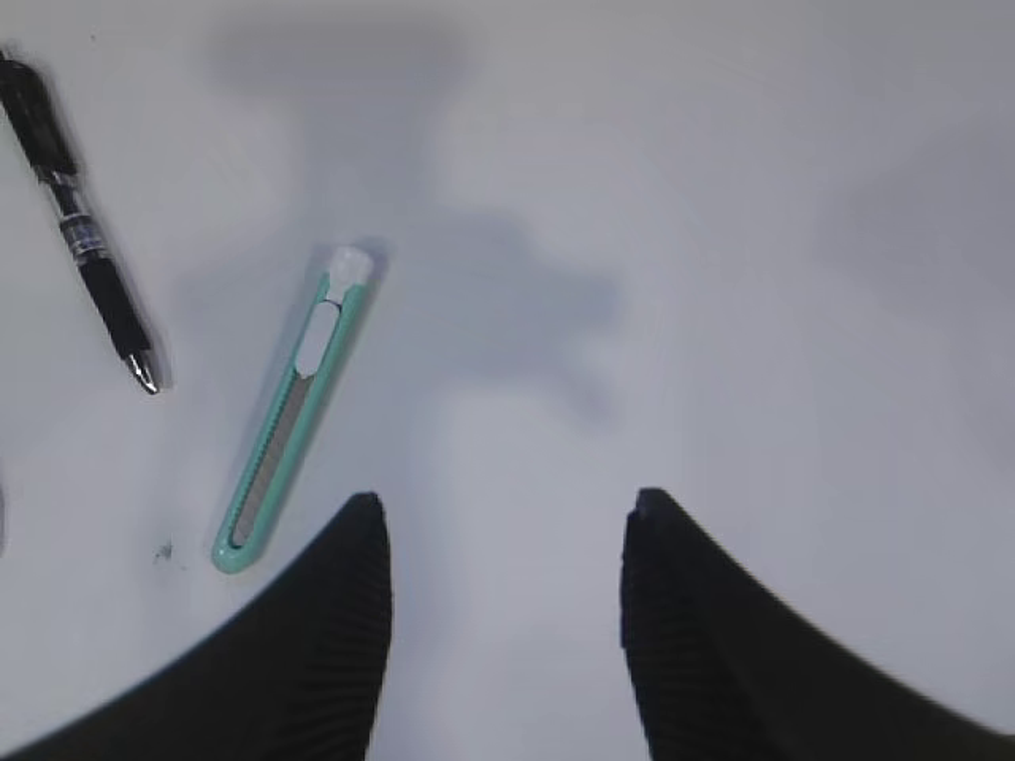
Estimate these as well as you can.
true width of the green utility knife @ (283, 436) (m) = 0.017
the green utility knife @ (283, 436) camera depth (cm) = 29.0
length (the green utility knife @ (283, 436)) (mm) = 128
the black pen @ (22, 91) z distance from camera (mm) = 295
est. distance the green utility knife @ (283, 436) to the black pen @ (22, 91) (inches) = 6.4
